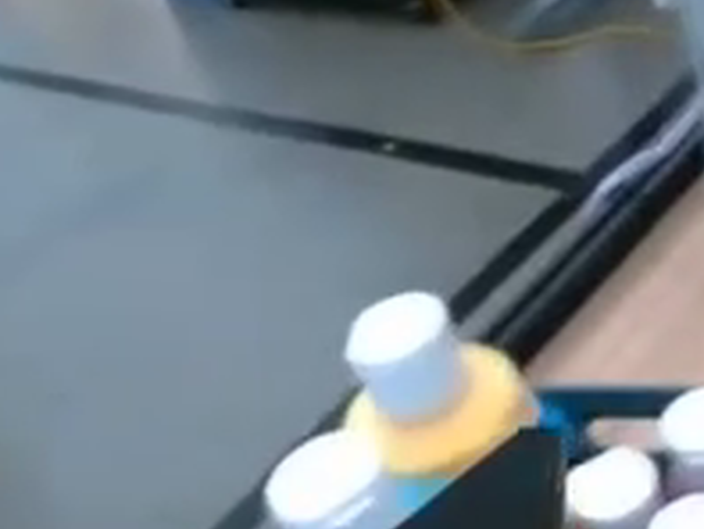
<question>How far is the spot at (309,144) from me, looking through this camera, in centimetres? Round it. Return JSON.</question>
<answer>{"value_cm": 277}</answer>
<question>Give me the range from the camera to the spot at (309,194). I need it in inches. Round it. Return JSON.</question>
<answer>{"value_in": 101}</answer>
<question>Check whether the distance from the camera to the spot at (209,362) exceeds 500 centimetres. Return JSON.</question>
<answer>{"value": false}</answer>
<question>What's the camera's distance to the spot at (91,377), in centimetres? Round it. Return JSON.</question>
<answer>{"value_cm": 231}</answer>
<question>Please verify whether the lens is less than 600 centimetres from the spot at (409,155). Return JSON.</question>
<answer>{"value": true}</answer>
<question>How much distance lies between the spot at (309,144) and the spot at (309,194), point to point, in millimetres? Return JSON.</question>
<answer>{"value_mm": 228}</answer>
